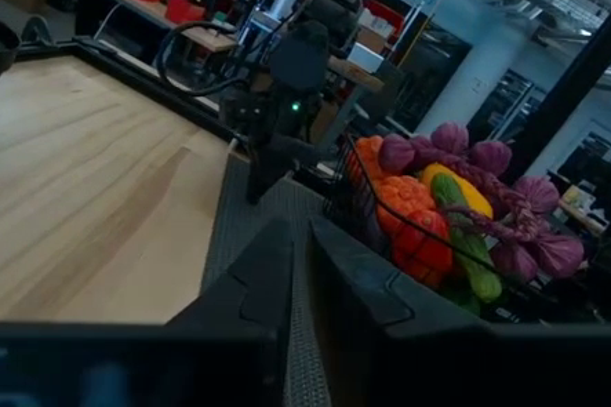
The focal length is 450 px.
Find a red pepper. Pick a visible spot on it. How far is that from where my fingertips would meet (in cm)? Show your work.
Where the fingertips would meet: at (303, 241), depth ≈ 11.0 cm
Red pepper: at (419, 253), depth ≈ 48.2 cm
Ahead = object depth - fingertip depth = 48.2 - 11.0 = 37.2 cm
Right of the fingertips ≈ 16.1 cm
Down from the fingertips ≈ 7.9 cm
Total distance = √(ahead² + right² + down²) = √(37.2² + 16.1² + 7.9²) = 41.3 cm
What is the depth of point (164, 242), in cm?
41.9
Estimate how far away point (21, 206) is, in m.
0.360
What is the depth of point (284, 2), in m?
2.209
